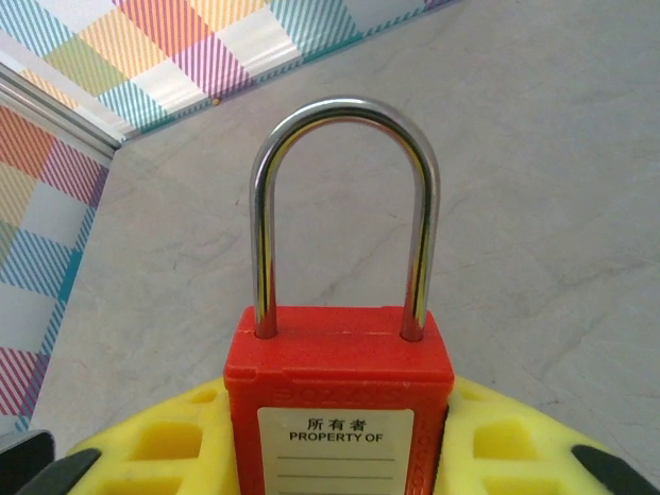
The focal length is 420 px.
Which would the camera see as farther away: the point at column 560, row 183 or the red padlock at column 337, row 381?
Answer: The point at column 560, row 183.
the depth at the point at column 564, row 78 (cm)? Roughly is fine. Spell it out.
Answer: Thirty-seven centimetres.
Say the depth of the point at column 383, row 82. I need it in cm. Roughly is fine. Spell it out.
Answer: Forty-eight centimetres.
Say the depth of the point at column 104, row 296. I need it in cm. Roughly is fine. Spell it out.
Answer: Fifty-seven centimetres.
State how much farther from the camera the point at column 249, row 60 is than the point at column 305, row 335. I need it in cm. Roughly is fine. Spell it out.
Answer: Fifty-one centimetres.
